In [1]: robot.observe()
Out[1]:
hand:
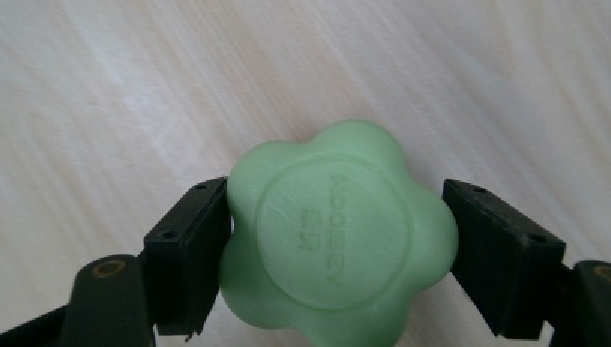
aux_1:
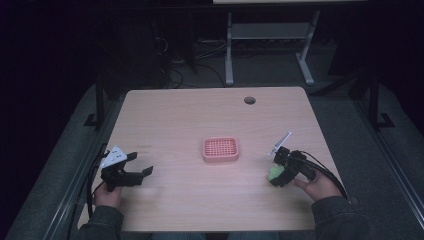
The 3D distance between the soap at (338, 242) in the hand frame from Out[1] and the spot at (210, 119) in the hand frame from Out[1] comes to 8cm.
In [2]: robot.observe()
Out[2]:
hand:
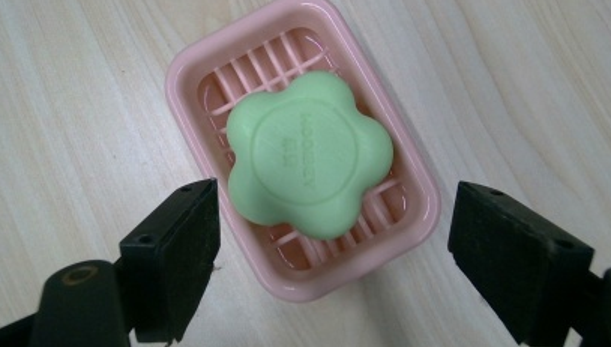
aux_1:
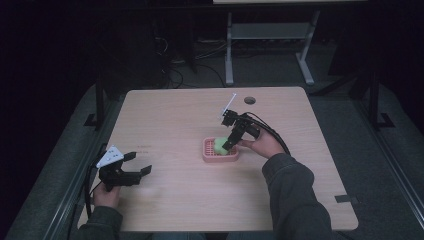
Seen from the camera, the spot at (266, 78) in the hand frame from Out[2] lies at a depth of 16cm.
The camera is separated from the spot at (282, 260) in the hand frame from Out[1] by 7cm.
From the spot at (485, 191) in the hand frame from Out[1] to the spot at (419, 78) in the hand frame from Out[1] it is 6cm.
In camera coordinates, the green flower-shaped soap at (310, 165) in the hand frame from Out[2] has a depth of 12cm.
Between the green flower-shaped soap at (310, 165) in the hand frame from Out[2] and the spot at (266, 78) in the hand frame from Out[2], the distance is 6cm.
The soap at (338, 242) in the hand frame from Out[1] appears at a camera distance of 7cm.
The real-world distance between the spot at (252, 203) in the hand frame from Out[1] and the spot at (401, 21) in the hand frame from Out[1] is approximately 10cm.
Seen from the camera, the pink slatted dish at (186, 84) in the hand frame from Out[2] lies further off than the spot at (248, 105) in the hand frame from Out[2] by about 2cm.
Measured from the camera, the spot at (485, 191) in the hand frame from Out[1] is 9cm away.
